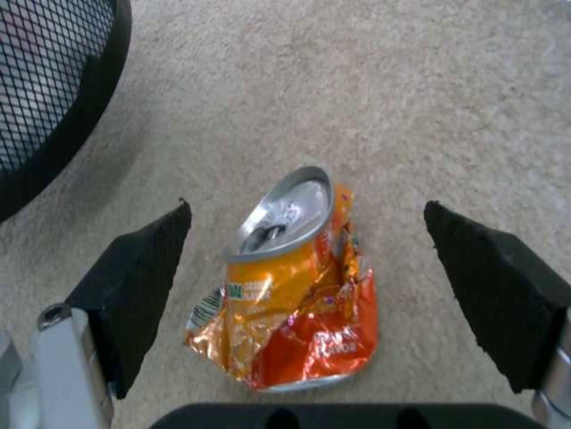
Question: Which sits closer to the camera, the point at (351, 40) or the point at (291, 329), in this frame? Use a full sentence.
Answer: Of the point at (351, 40) and the point at (291, 329), the one in front from the camera's view is the point at (291, 329).

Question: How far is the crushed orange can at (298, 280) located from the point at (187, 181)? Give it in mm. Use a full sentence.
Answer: The segment joining the crushed orange can at (298, 280) and the point at (187, 181) has a length of 117 millimetres.

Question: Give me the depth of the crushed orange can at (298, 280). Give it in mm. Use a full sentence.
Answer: The camera is separated from the crushed orange can at (298, 280) by 124 millimetres.

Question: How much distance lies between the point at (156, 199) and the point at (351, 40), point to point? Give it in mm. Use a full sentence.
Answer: In the real scene, the point at (156, 199) and the point at (351, 40) are separated by 165 millimetres, point to point.

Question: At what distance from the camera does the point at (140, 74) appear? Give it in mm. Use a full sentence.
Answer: The depth of the point at (140, 74) is 265 millimetres.

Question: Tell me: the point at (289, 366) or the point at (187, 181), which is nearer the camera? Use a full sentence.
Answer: Of the point at (289, 366) and the point at (187, 181), the lower depth value goes to the point at (289, 366).

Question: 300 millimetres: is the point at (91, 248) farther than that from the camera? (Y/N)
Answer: N

